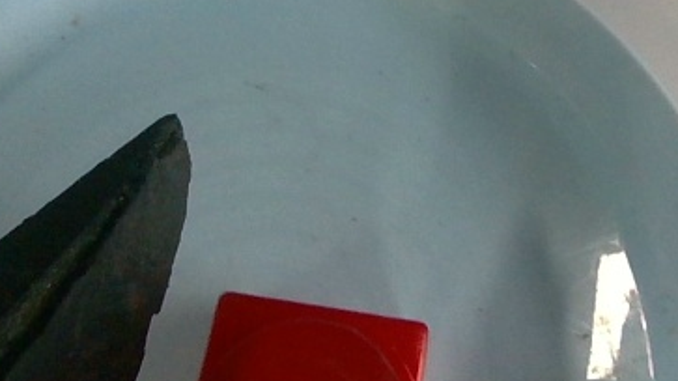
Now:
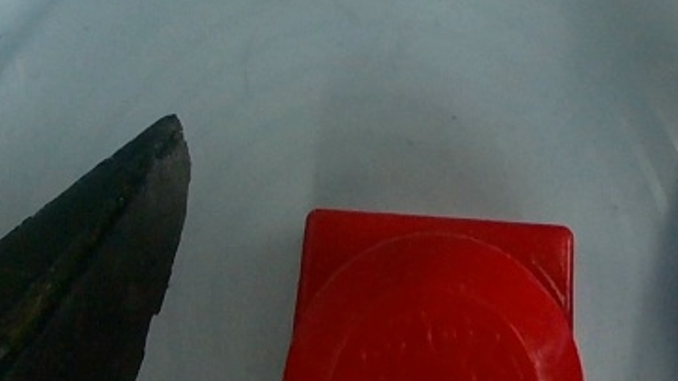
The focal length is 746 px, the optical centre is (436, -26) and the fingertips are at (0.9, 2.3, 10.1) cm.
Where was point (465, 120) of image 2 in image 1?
[362, 222]
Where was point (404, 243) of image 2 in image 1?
[295, 326]
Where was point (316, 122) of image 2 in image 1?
[237, 212]
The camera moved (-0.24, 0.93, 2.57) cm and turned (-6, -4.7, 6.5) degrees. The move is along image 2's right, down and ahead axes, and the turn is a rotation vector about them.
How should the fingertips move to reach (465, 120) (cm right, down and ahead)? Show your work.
In image 1: (362, 222)
Lens distortion: small, but the point shifts too little to triangulate reliably
Depth by eye ≈ 12.1 cm
Right of the camera = (x − centre x) × depth / focal length = (465 − 436) × 12.1 / 746 = 0.5 cm
Down from the camera = (y − centre y) × depth / focal length = (120 − (-26)) × 12.1 / 746 = 2.4 cm
Offset = (right, down, depth) − fingertips = (0.5, 2.4, 12.1) − (0.9, 2.3, 10.1) = (-0.4, 0.1, 2.0) cm
Is that point where the fingertips would close? no
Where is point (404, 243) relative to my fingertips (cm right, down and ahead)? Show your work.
In image 1: (295, 326)
Lens distortion: small
Without the rotation = (295, 326) rotated by (6, 4.7, -6.5) degrees = (396, 241)
Parallax in x = 396 − 404 = -8 px, too small to triangulate
Depth by eye ≈ 9.7 cm
Right of the camera = (x − centre x) × depth / focal length = (404 − 436) × 9.7 / 746 = -0.4 cm
Down from the camera = (y − centre y) × depth / focal length = (243 − (-26)) × 9.7 / 746 = 3.5 cm
Offset = (right, down, depth) − fingertips = (-0.4, 3.5, 9.7) − (0.9, 2.3, 10.1) = (-1.3, 1.2, -0.4) cm
Is that point where the fingertips would close? yes
